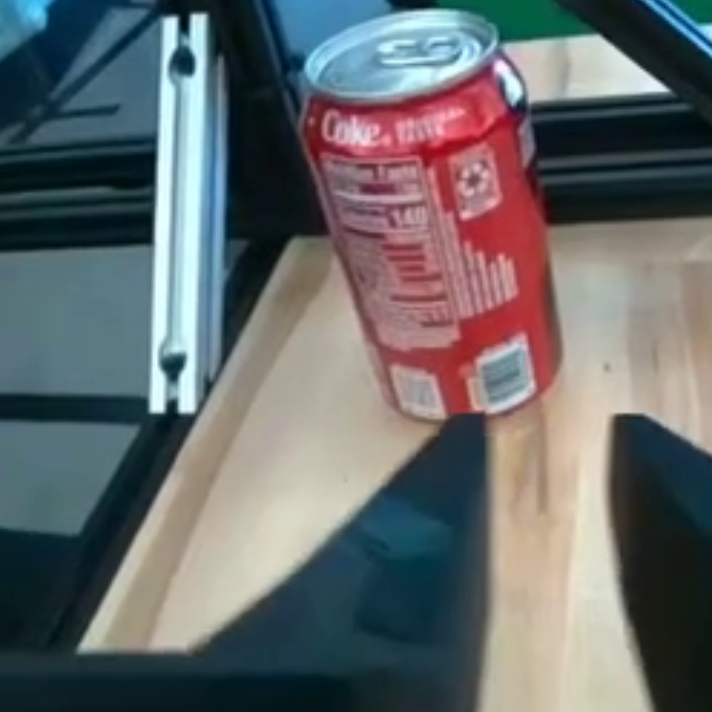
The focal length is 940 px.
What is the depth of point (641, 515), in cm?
9.0
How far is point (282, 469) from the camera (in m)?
0.312
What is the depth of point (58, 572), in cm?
29.3
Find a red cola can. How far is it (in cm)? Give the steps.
Position in the image: (432, 211)
Edges: (332, 232), (542, 197)
Apparent size = √((542 - 332)² + (232 - 197)²) = 213 px
True size ≈ 6.1 cm
Distance = focal length × true size / apparent size = 940 × 6.1 / 213 = 26.9 cm
